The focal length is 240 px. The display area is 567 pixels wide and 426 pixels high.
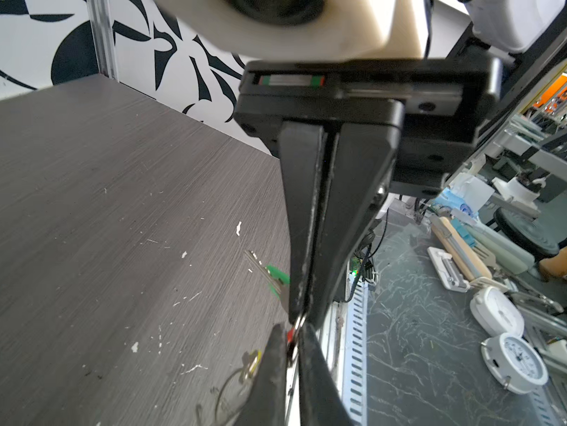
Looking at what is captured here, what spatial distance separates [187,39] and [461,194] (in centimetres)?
90.9

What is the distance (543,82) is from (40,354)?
0.918 m

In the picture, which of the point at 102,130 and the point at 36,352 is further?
the point at 102,130

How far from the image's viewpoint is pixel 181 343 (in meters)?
0.330

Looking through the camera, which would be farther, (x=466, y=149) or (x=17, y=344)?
(x=17, y=344)

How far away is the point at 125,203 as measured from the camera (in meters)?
0.441

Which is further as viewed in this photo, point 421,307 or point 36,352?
point 421,307

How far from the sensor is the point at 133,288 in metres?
0.355

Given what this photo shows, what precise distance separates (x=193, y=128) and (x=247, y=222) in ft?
1.090

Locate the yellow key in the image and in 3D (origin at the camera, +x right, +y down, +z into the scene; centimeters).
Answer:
(251, 363), at (-4.4, 19.4, 34.0)

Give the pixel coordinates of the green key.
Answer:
[265,272]

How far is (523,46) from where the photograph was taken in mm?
253

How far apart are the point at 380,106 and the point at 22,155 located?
62.1 centimetres

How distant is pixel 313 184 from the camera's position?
9.1cm

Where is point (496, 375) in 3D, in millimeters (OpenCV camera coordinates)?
(390, 277, 432)

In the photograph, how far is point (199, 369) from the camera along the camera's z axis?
12.52 inches

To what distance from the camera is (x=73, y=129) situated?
51.8 cm

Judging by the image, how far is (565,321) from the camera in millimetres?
548

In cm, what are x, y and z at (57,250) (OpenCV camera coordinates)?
(-32.6, 4.9, 35.7)
